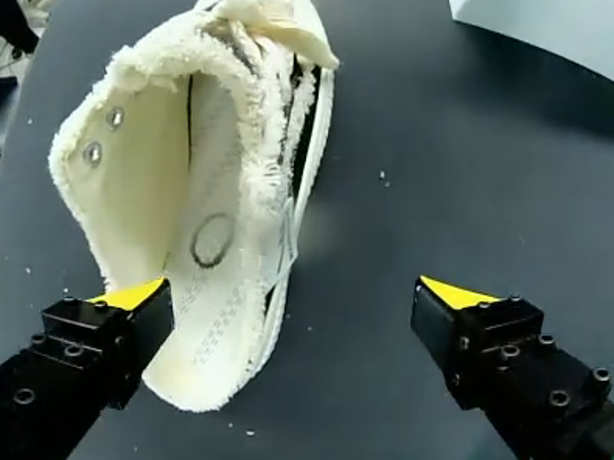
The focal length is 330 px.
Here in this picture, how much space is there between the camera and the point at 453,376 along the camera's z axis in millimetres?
83

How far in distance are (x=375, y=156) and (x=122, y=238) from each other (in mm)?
154

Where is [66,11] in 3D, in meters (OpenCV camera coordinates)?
(-0.235, -0.197, 0.198)

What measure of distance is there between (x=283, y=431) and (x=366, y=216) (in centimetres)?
15.3

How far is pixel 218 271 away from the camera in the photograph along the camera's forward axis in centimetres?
18.3

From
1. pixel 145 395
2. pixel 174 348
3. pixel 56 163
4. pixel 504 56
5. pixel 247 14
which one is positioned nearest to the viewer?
pixel 56 163

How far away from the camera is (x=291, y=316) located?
0.20 meters

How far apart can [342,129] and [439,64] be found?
3.75 inches

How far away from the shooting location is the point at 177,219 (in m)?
0.18

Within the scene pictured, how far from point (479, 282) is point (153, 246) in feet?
0.67

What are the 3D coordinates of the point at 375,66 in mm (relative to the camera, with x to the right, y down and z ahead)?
(49, -112, 205)

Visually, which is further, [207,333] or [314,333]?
[314,333]

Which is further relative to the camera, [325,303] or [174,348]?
[325,303]

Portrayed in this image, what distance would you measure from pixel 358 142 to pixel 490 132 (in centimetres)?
10.3

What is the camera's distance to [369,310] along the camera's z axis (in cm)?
19.7

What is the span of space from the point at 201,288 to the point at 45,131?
18.1cm

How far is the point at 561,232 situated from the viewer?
205mm

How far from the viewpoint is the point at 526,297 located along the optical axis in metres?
0.20

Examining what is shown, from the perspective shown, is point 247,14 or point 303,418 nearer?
point 247,14

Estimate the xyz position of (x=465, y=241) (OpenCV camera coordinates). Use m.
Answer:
(0.105, 0.011, 0.201)

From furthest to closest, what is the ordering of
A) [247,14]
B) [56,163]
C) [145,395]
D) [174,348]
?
[145,395] → [174,348] → [247,14] → [56,163]

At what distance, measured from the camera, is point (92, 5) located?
0.20 metres

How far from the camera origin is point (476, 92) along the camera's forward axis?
0.21m
